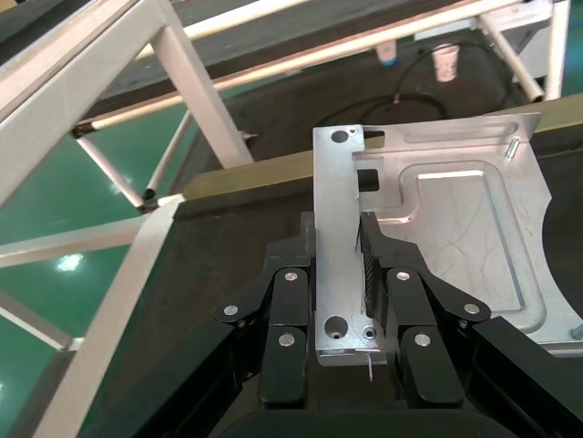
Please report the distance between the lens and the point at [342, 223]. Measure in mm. around 169mm
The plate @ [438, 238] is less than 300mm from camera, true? yes
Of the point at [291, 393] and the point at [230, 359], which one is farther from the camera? the point at [230, 359]
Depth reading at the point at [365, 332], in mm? around 141mm
